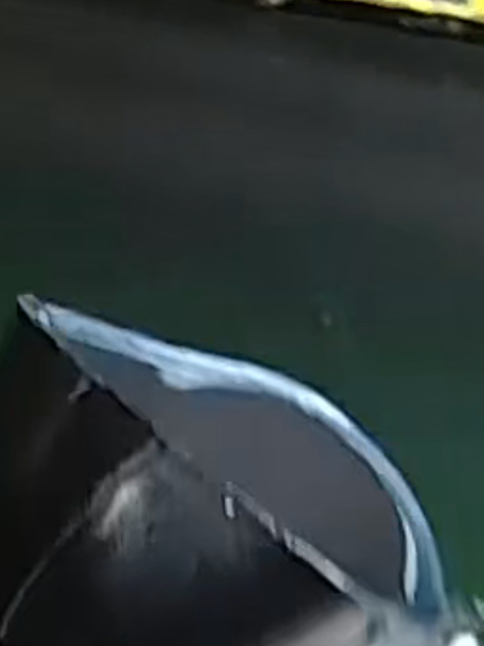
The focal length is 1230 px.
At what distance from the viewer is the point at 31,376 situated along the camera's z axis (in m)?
0.412

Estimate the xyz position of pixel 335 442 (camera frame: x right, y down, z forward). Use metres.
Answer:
(0.043, 0.054, 0.570)

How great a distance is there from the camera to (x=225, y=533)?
0.372 m

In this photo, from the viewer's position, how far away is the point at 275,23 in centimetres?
87.8

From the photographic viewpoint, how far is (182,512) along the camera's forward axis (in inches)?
14.66

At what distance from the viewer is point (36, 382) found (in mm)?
408

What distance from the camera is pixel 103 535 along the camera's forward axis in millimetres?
370

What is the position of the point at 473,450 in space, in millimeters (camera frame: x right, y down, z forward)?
(119, 65, 640)

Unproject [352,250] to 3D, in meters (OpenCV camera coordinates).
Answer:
(0.069, -0.046, 0.765)

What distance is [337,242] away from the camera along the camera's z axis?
0.775m

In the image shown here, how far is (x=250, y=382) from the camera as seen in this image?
0.578 meters

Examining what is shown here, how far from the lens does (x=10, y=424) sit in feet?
1.355
